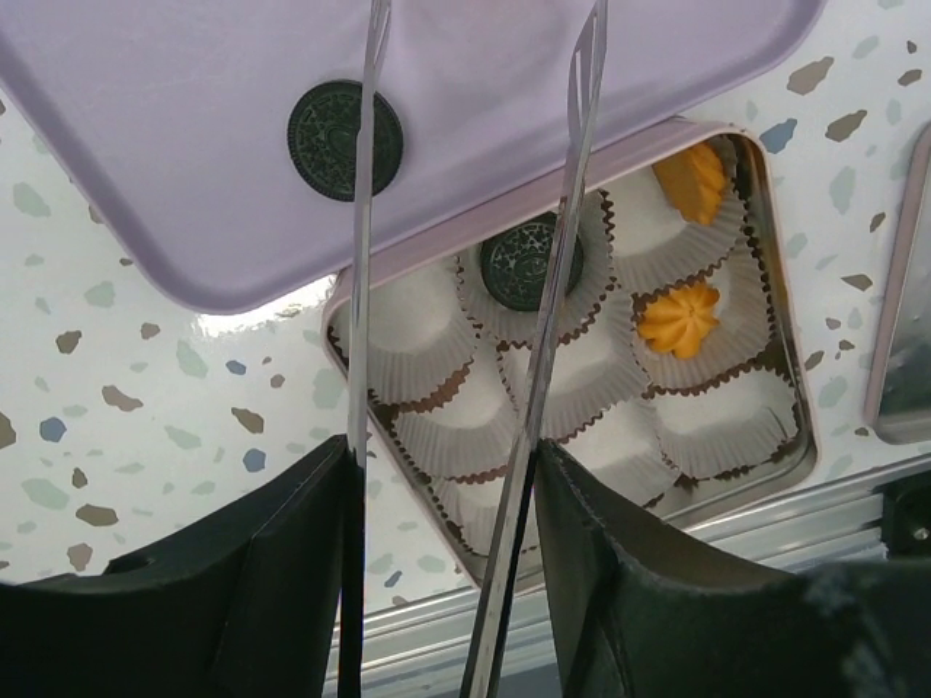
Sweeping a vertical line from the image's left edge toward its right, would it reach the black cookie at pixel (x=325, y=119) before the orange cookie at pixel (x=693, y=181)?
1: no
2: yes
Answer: 2: yes
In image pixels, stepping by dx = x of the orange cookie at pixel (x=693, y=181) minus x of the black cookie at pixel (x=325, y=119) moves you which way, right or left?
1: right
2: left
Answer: 1: right
